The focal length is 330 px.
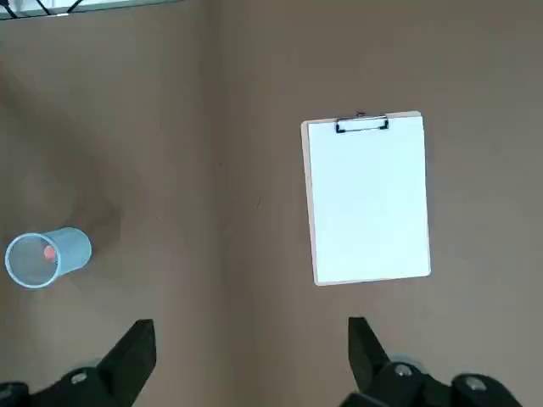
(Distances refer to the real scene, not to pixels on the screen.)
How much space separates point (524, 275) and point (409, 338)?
25.0 centimetres

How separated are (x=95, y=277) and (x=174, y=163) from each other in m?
0.267

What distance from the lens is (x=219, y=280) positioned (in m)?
0.624

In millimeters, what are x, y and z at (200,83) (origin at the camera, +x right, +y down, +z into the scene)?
(-132, -224, 602)

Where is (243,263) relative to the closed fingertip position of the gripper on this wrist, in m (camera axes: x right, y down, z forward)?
(-0.046, 0.056, 0.467)

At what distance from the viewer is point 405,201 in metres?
0.616

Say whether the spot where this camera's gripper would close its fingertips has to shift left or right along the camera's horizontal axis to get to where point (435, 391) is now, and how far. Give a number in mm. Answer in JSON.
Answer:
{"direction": "right", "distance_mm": 55}

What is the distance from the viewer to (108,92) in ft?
1.980

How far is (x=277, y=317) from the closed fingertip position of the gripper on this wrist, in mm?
500

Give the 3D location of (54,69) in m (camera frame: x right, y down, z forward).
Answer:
(-0.402, -0.251, 0.601)

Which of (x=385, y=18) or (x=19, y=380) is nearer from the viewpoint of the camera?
(x=385, y=18)

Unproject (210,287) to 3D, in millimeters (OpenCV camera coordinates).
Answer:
(-118, 156, 625)

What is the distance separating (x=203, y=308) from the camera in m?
0.627

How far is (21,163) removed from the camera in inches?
24.06

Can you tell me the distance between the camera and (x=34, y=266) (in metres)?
0.561

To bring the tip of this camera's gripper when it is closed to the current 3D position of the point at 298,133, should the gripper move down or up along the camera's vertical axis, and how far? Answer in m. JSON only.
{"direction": "up", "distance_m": 0.187}

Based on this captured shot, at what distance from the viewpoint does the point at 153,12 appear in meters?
0.595

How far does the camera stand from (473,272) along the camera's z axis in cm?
62.3

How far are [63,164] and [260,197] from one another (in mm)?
374

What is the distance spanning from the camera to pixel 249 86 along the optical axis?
23.73 inches

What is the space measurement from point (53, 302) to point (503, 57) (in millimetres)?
964

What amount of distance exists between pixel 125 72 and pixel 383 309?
0.656 m

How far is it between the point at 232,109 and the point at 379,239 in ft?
1.202
